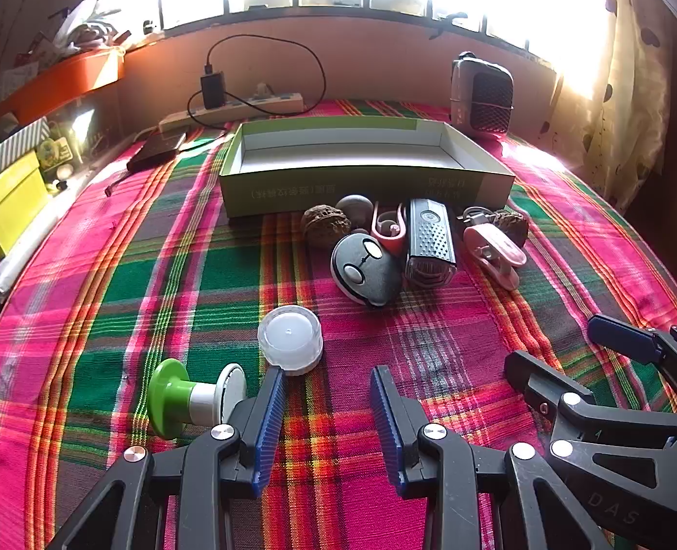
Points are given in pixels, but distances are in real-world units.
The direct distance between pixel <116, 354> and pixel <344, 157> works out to 267 millimeters.
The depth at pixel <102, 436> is 92 millimeters.
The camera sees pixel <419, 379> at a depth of 125 millimeters.
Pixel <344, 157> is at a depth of 294 millimeters.
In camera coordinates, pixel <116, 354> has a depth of 124 millimeters.
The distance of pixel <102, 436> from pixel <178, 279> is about 104 millimeters.
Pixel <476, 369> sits 129 millimeters from the camera.
